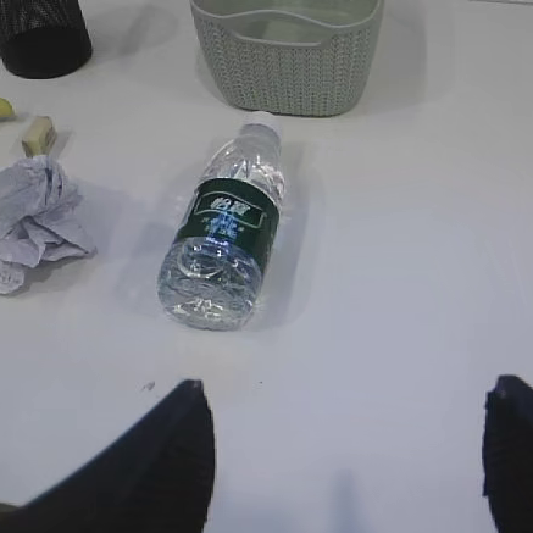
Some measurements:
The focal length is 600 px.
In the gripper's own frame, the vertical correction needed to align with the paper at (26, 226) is 60 millimeters down.
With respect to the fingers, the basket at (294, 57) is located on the left.
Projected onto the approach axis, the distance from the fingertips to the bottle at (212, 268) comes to 223 millimeters.
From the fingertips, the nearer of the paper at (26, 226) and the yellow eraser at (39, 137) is the paper.
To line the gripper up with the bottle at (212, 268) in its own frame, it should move 75 millimeters to the left and 72 millimeters down.
